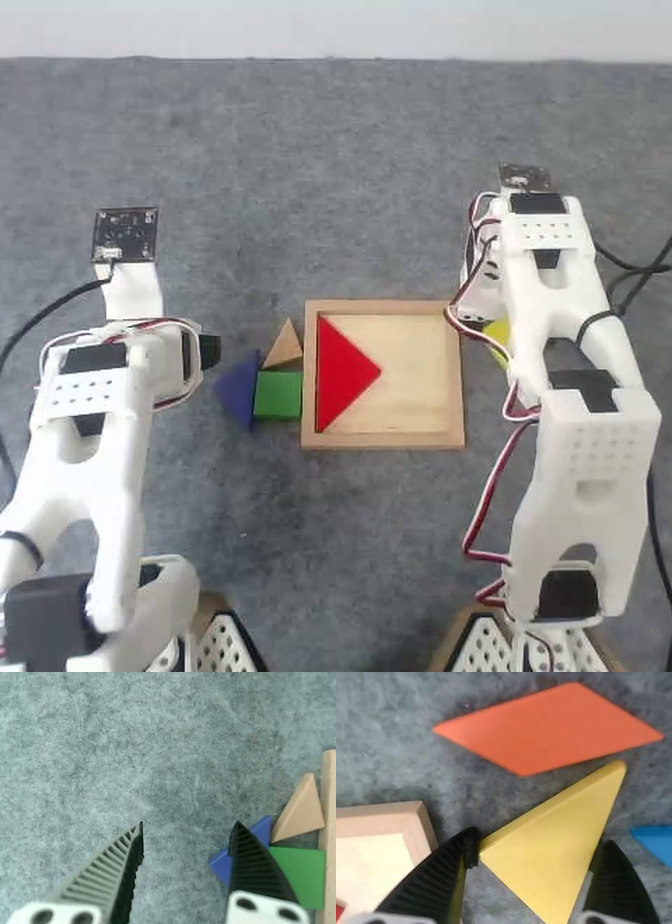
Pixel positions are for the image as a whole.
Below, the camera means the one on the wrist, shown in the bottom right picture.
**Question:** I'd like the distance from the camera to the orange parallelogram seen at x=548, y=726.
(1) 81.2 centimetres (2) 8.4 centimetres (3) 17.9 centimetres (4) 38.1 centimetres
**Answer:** 2

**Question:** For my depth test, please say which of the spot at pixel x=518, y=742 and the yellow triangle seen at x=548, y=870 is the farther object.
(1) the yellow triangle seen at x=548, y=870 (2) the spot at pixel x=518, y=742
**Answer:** 1

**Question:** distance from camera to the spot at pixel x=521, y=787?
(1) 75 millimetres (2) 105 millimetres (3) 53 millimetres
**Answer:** 2

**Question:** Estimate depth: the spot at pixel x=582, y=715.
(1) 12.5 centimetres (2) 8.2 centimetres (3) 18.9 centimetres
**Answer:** 2

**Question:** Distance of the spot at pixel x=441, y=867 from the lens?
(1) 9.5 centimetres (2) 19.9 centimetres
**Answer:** 1

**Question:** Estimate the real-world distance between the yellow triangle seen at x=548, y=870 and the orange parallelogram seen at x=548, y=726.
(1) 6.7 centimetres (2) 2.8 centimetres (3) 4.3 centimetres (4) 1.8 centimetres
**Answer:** 1

